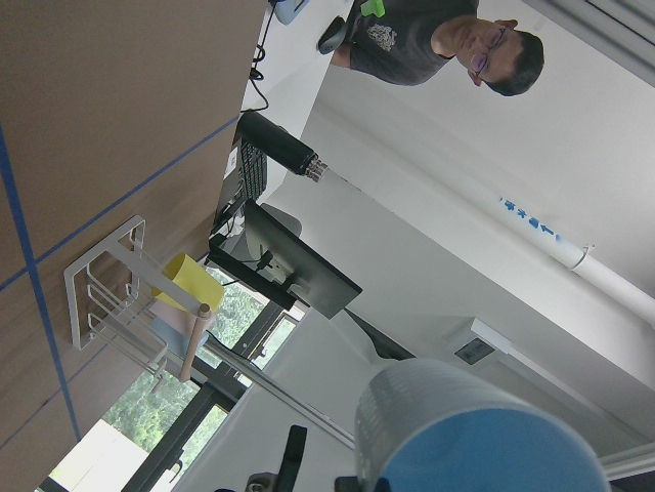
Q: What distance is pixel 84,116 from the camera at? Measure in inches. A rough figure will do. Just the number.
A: 18
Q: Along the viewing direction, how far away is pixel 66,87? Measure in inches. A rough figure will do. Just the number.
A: 16
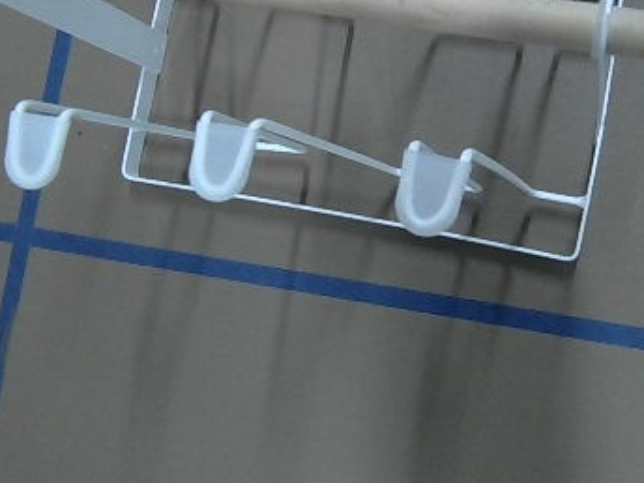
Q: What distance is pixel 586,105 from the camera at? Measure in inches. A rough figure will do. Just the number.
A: 15
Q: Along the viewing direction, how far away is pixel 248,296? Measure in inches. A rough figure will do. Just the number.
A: 17
